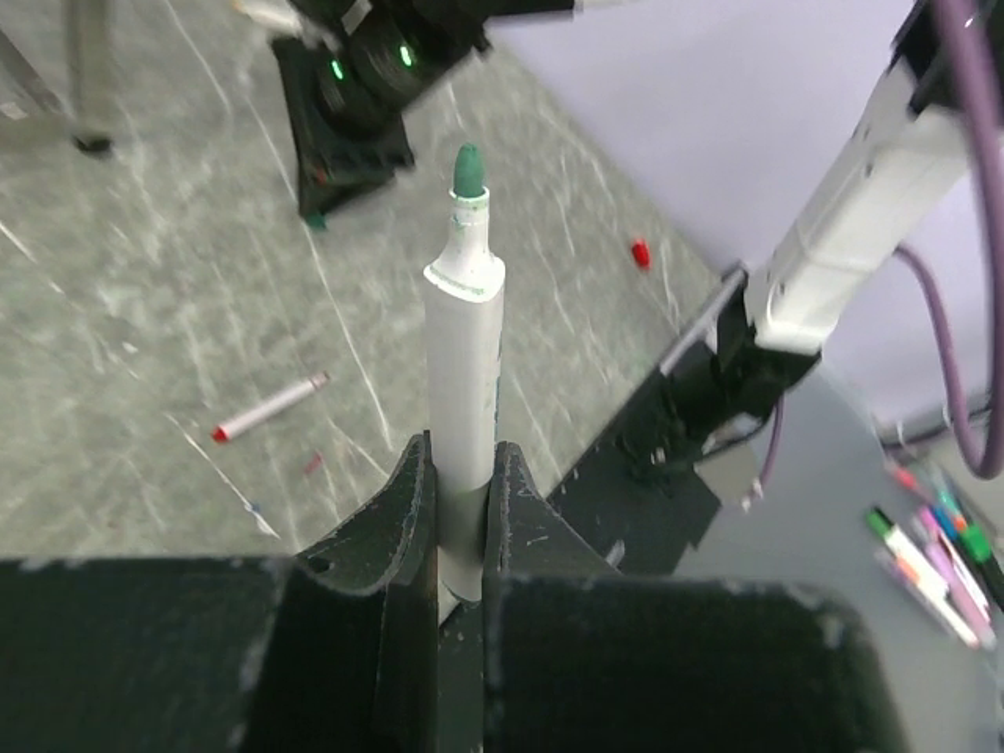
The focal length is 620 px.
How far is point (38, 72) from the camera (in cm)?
42.7
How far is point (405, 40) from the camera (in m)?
0.324
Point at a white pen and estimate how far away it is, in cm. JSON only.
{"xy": [294, 392], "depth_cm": 40.6}
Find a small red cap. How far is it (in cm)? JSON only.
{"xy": [639, 250], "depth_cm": 68.0}
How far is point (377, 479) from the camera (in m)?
0.413
